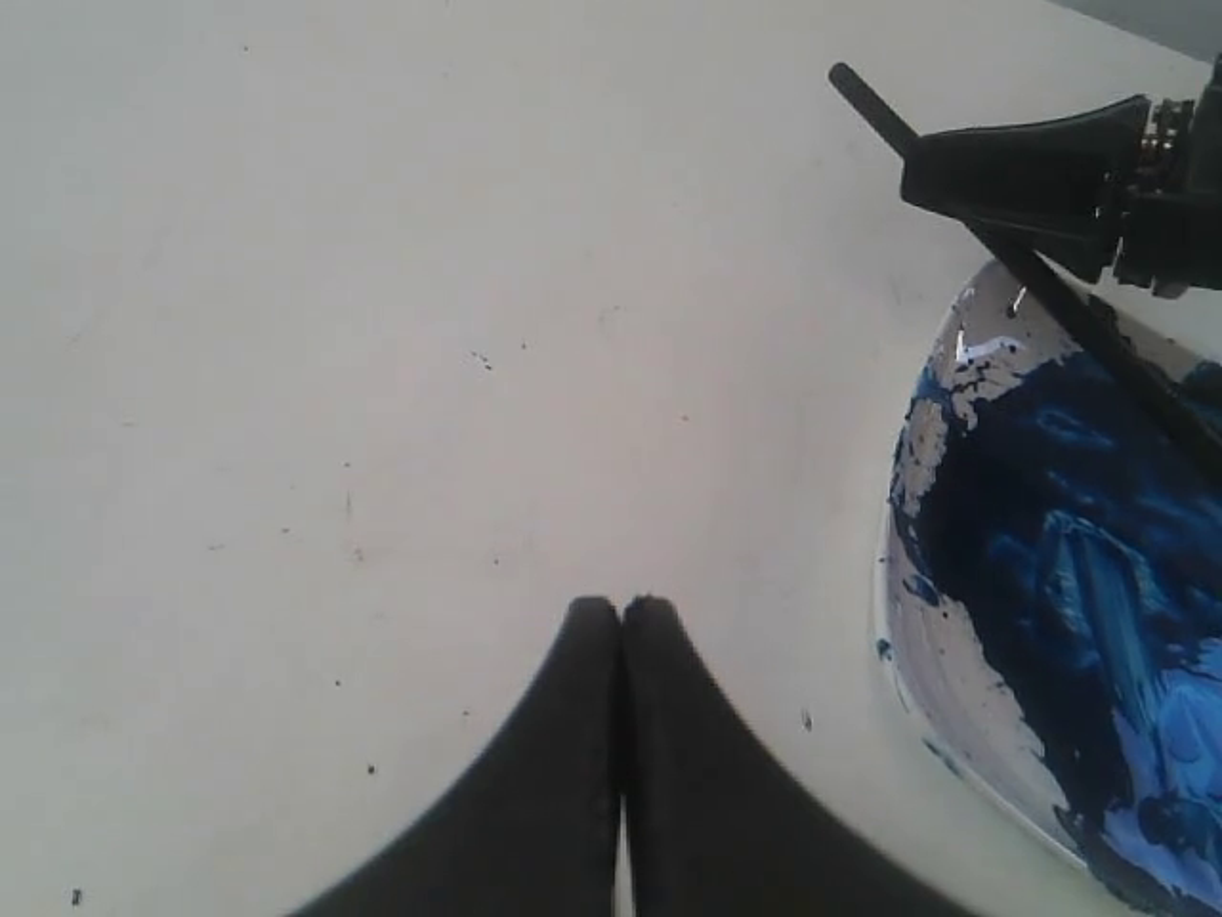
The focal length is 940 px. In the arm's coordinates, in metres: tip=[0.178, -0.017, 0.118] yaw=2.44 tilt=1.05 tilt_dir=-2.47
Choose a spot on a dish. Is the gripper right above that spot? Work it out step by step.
Dish: at (948, 669)
Where the gripper would land: (443, 877)
Error right in the image ≈ 0.130 m
Error up in the image ≈ 0.056 m
Image right, in the arm's axes = (cos(yaw), sin(yaw)) = (cos(2.44), sin(2.44)) = (-0.764, 0.645)
Image up, in the arm's axes = (-sin(yaw), cos(yaw)) = (-0.645, -0.764)
Move = error right · image right + error up · image up = 0.130 · (-0.764, 0.645) + 0.056 · (-0.645, -0.764) = (-0.135, 0.041) m
New position = tip + move = (0.178, -0.017) + (-0.135, 0.041) = (0.043, 0.024) m
Length of the move = √((-0.135)² + 0.041²) = 0.141 m
Lined up (within 0.02 m)? 0.141 ≥ 0.02, so no
